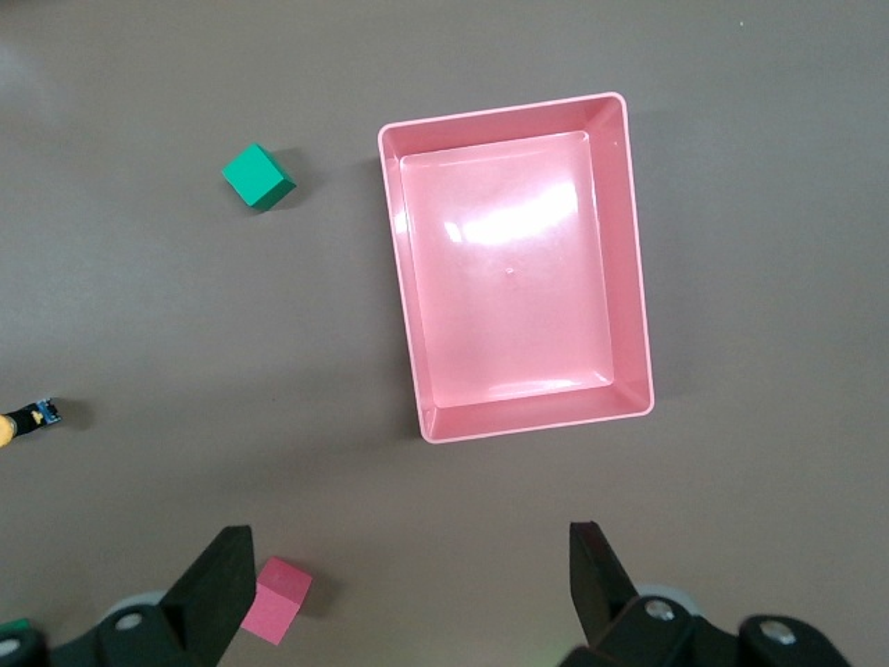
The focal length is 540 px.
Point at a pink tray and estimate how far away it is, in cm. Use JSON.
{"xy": [514, 204], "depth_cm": 62.0}
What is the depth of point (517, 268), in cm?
63.0
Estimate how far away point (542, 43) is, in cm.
59.9
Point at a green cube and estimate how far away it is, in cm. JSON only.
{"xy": [254, 174], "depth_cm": 57.0}
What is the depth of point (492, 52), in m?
0.601
